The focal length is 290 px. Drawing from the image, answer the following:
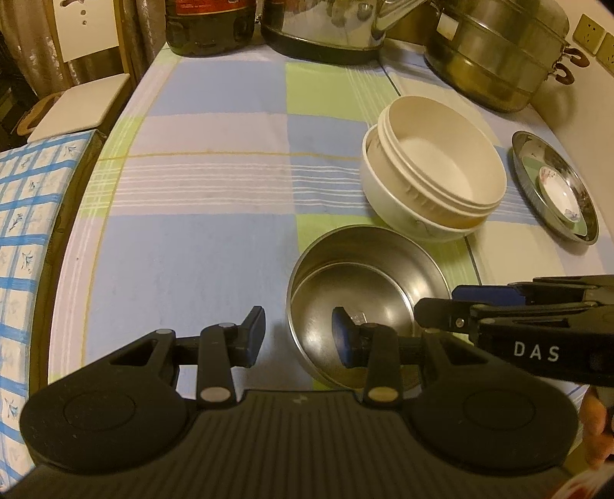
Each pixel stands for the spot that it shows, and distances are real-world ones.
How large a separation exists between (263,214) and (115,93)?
3.525ft

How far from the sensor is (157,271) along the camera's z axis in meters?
0.204

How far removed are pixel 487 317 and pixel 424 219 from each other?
3.48 inches

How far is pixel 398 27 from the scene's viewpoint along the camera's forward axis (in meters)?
0.479

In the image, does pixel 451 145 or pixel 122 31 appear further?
pixel 122 31

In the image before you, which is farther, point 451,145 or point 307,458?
point 451,145

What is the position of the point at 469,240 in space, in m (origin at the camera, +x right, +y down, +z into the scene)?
(0.173, -0.003, 0.258)

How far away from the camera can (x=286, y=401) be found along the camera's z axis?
5.8cm

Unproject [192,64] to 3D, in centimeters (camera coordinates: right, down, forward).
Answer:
(-16.8, -27.8, 35.8)

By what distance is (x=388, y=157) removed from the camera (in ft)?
0.589

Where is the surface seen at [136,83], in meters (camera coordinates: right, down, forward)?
(-0.763, -0.748, 1.021)

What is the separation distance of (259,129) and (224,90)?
3.85 inches

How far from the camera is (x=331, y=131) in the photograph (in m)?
0.309

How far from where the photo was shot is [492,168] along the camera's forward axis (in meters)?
0.200

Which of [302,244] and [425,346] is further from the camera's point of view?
[302,244]

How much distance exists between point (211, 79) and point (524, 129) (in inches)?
22.77

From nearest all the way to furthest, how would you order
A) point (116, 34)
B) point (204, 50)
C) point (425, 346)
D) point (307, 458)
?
1. point (307, 458)
2. point (425, 346)
3. point (204, 50)
4. point (116, 34)

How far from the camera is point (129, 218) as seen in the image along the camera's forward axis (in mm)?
222

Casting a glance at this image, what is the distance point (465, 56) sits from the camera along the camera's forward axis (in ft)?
1.151

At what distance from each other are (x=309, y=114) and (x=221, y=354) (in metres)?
0.306

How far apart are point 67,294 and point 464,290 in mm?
307

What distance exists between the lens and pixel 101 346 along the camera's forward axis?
168 millimetres

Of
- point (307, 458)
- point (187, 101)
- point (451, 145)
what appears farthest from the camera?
point (187, 101)
